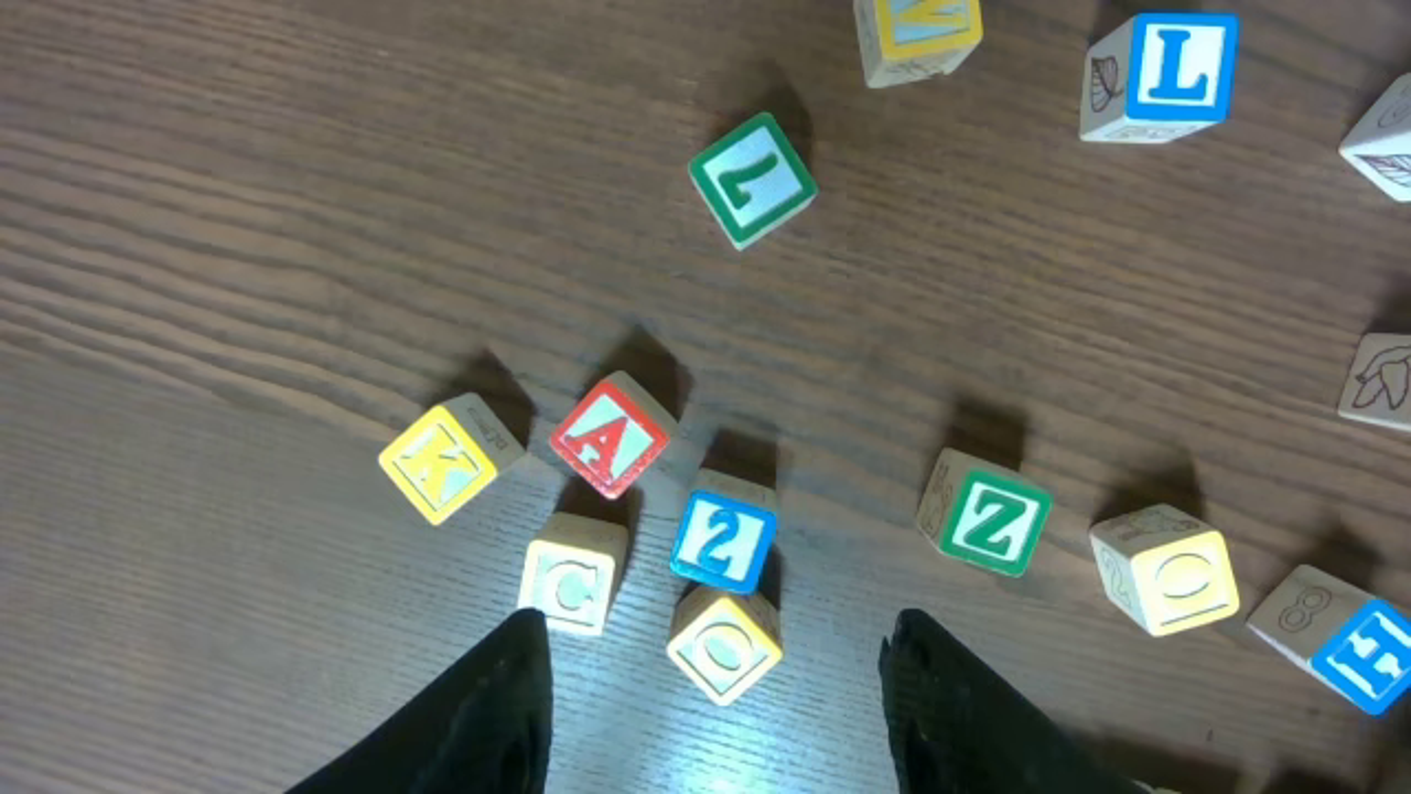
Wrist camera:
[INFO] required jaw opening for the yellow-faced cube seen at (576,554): 3 cm
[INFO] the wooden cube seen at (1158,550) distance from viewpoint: 23 cm
